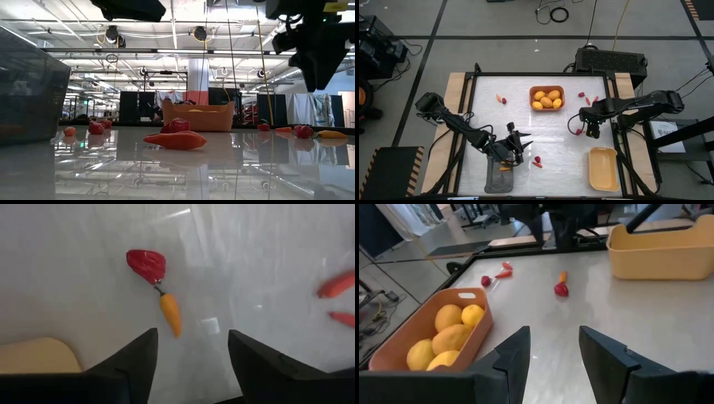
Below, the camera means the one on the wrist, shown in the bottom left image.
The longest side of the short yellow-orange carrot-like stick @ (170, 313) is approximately 51 mm.
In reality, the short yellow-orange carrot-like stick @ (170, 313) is 17 mm wide.
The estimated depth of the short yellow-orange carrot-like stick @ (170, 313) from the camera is 190 mm.
